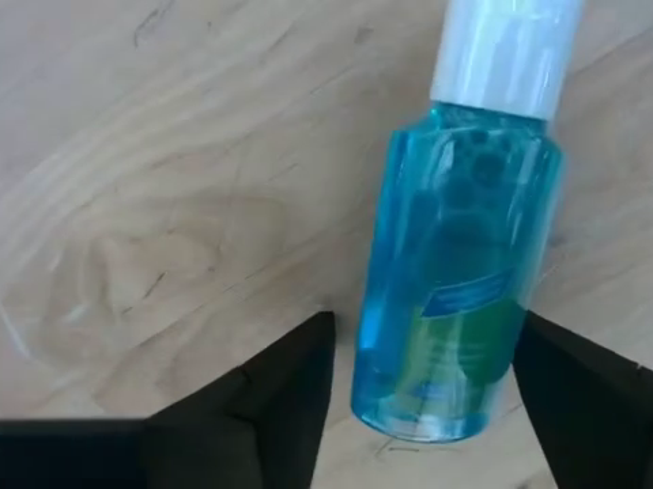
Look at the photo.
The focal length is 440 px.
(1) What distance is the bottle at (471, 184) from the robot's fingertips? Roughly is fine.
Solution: around 5 centimeters
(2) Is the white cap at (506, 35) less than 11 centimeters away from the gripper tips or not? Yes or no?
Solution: yes
